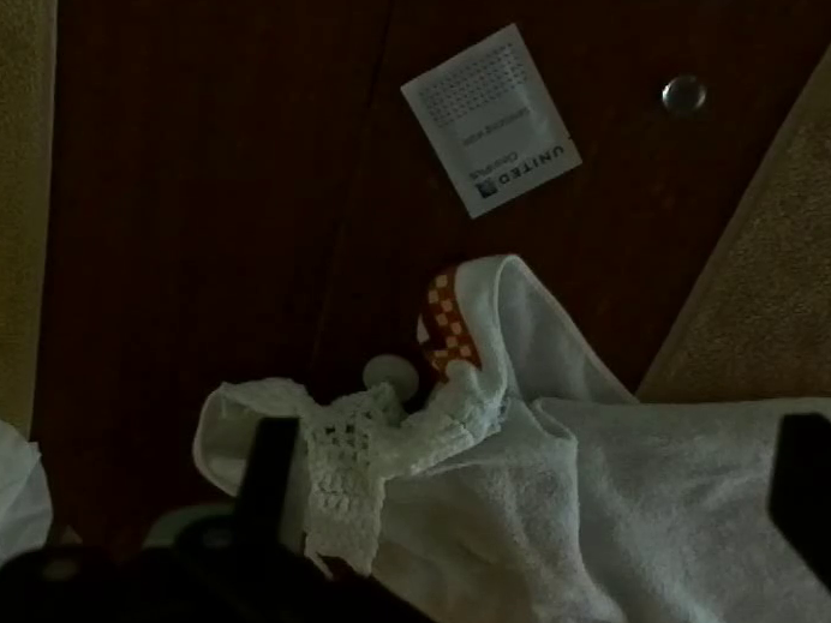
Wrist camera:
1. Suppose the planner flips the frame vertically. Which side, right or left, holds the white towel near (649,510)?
Right
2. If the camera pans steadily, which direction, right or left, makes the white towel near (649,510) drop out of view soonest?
Left
